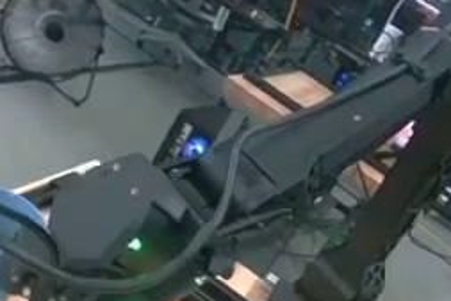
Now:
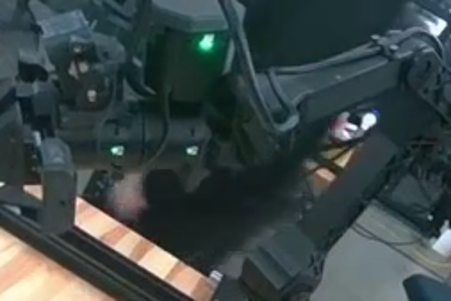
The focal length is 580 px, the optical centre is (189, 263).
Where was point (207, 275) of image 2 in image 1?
[263, 277]
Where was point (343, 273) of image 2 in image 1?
[397, 285]
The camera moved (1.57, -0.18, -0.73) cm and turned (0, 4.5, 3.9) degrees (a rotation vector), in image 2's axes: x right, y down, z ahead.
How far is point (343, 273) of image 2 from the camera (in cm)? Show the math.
In image 1: (397, 285)
Lens distortion: small
Without the rotation = (397, 285) rotated by (0, -4.5, -3.9) degrees = (348, 272)
Shift in x = 348 - 343 = 5 px, too small to triangulate
Estimated depth ≈ 341.5 cm
